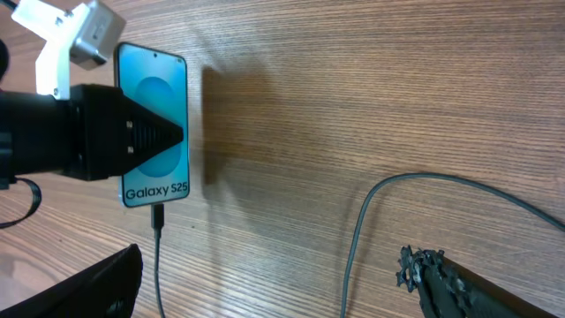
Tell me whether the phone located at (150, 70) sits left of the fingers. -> Yes.
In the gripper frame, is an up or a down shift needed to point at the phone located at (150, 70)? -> Up.
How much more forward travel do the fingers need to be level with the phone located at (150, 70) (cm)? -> 19.3cm forward.
